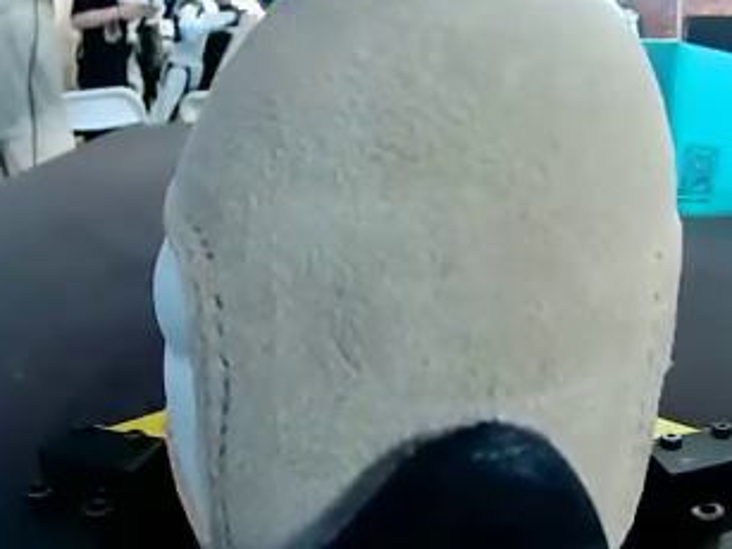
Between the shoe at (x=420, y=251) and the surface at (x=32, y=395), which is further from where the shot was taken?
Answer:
The surface at (x=32, y=395)
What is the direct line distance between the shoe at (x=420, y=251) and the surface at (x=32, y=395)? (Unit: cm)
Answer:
About 17.8 centimeters
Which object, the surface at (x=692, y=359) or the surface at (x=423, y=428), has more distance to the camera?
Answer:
The surface at (x=692, y=359)
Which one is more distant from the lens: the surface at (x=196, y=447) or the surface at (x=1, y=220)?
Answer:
The surface at (x=1, y=220)
